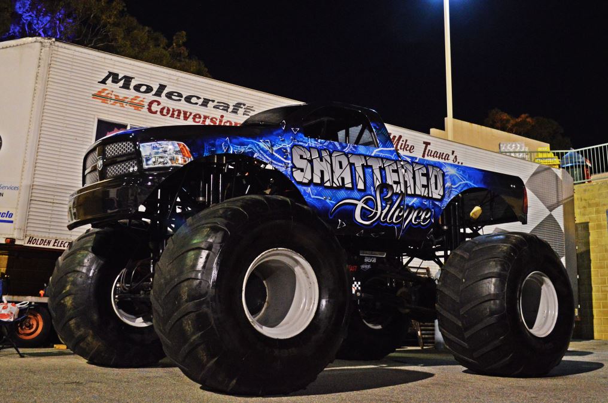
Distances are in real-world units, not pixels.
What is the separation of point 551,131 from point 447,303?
58.6m

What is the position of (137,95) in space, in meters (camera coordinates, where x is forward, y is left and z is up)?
(12.26, 3.29, 2.10)

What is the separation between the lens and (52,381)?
5148 millimetres

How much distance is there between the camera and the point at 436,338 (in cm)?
1288

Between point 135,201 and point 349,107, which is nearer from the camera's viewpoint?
point 135,201

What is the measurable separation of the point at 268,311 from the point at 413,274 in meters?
2.71

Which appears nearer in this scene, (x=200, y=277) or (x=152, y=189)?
(x=200, y=277)

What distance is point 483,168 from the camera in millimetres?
18250

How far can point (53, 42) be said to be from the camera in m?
11.4

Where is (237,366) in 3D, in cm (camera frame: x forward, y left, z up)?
(430, 46, -115)

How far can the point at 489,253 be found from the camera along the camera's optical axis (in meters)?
6.34

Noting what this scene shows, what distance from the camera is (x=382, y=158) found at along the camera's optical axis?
6961 mm

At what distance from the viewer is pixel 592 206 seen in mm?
20781

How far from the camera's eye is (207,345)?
13.8ft

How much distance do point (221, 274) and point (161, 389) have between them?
113 cm

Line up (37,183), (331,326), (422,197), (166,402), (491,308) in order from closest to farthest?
(166,402), (331,326), (491,308), (422,197), (37,183)

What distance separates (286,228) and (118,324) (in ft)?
8.74

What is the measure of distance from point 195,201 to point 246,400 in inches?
98.5

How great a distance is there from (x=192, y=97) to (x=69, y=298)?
7.25 m

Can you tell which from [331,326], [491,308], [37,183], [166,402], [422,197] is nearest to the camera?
[166,402]

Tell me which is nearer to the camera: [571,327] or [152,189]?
[152,189]

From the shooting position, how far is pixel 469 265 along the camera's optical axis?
6.31m

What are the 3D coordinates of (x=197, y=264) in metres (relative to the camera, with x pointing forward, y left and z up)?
(4.36, 0.75, -0.44)
